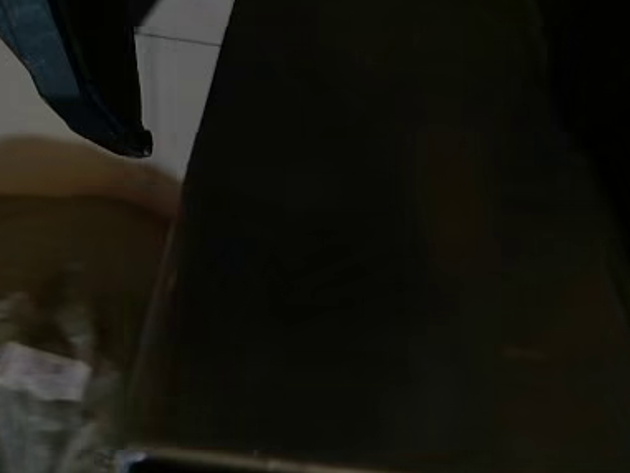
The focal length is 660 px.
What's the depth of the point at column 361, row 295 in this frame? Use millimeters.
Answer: 79
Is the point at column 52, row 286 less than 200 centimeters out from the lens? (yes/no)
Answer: Yes
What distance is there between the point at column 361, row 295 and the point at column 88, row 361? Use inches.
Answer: 36.2
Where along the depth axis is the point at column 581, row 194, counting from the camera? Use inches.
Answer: 3.6
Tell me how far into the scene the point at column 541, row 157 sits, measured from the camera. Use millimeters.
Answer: 96
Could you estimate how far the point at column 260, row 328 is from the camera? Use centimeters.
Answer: 7.6
